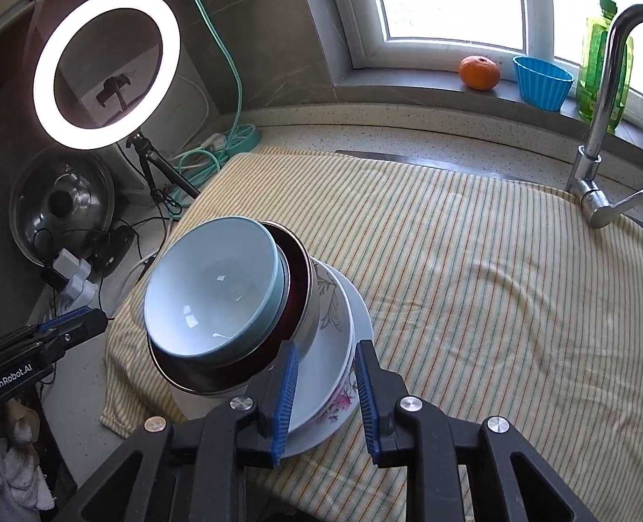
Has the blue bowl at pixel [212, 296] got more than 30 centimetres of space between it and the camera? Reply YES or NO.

NO

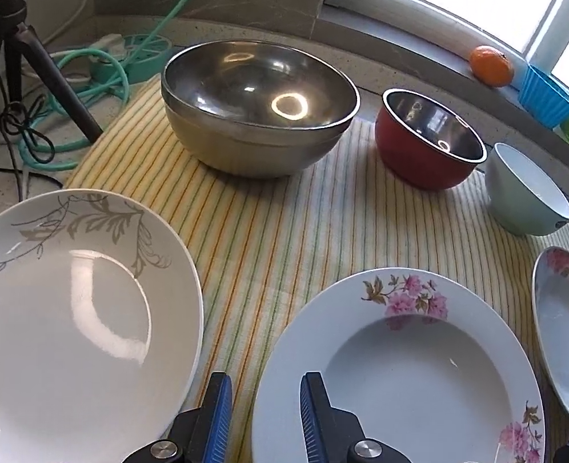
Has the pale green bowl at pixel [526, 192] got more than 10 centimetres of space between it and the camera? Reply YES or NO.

YES

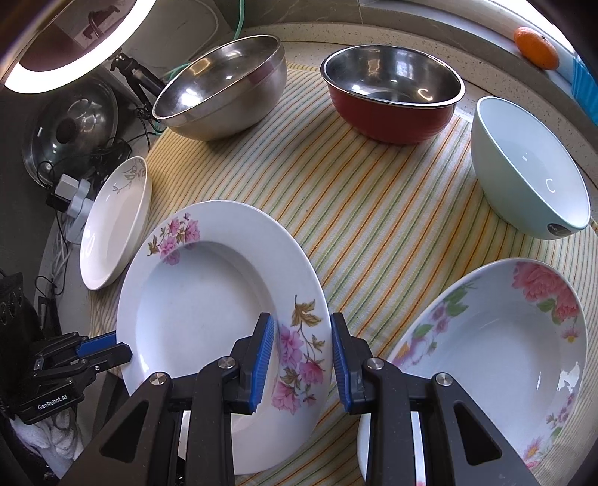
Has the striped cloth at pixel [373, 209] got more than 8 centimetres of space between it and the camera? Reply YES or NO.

YES

